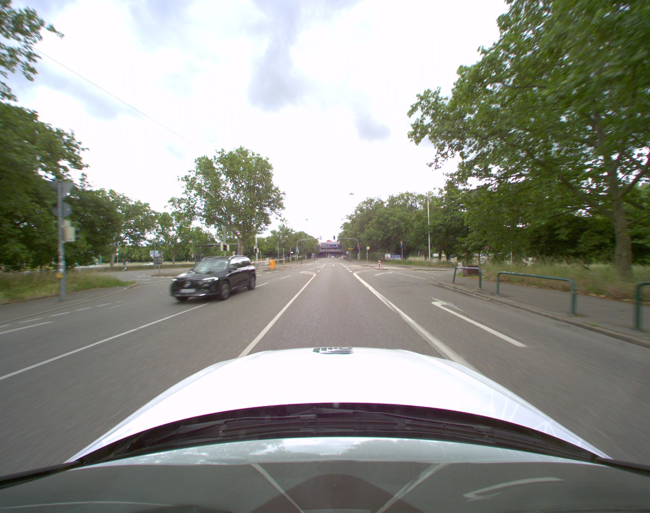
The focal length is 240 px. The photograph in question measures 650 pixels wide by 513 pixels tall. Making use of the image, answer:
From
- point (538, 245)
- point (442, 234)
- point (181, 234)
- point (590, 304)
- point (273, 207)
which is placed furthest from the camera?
point (181, 234)

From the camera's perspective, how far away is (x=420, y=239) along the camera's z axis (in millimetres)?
47690

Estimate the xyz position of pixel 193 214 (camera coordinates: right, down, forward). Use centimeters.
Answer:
(-1773, -518, 3171)

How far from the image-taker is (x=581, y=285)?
8885 mm

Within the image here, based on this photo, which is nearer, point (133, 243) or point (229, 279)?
point (229, 279)

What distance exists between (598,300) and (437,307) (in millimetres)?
4791

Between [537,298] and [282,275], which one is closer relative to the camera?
[537,298]

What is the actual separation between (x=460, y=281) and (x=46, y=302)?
18467 mm

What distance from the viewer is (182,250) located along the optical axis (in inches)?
2383

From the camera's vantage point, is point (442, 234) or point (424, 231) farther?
point (424, 231)

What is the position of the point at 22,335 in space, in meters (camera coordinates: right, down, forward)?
(-6.85, 1.76, 5.43)

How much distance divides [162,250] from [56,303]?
56089 millimetres

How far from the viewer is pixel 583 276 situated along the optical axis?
906cm

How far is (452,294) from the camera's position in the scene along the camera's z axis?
9542mm

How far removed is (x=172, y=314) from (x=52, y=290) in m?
9.29

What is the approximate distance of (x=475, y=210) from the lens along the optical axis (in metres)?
16.6

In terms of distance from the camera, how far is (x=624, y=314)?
221 inches

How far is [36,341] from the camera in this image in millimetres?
4948

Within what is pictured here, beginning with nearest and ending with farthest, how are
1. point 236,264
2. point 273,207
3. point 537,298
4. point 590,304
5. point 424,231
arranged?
1. point 590,304
2. point 537,298
3. point 236,264
4. point 273,207
5. point 424,231

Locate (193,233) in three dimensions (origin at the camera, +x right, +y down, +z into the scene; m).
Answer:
(-31.06, -4.93, 55.69)

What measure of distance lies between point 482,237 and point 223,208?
96.0 feet

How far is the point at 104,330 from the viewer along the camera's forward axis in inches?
219

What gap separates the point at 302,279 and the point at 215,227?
27.3m
